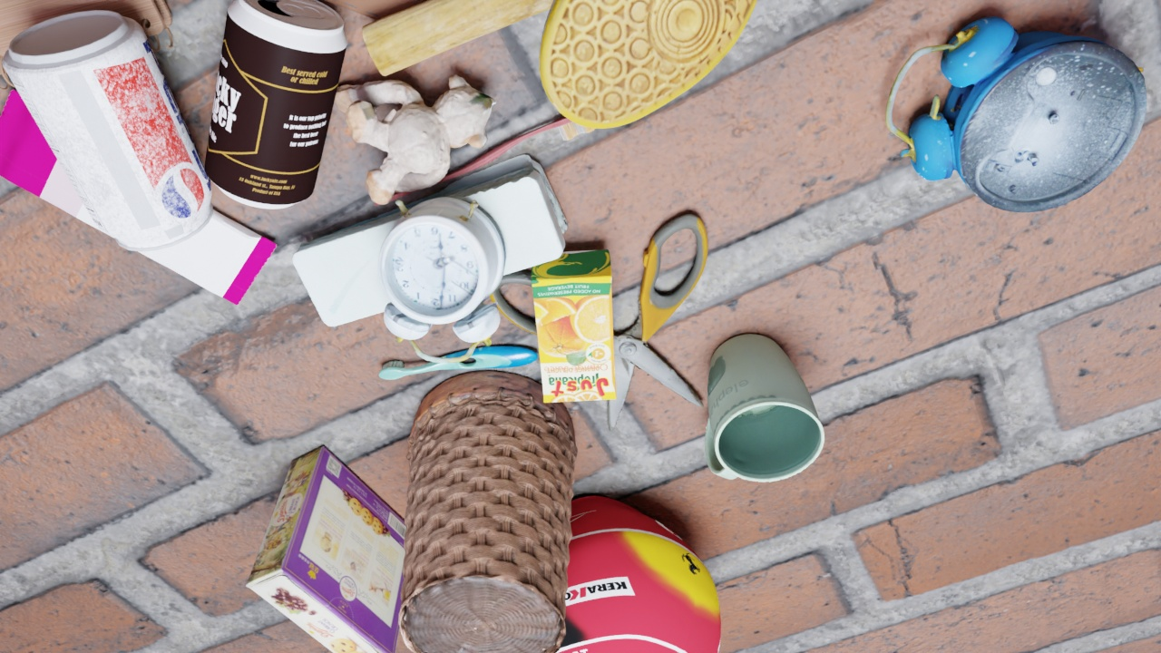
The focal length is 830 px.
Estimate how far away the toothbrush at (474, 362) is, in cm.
70.4
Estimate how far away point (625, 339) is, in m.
0.675
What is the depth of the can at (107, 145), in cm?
53.1
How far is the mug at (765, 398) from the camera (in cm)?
68.1
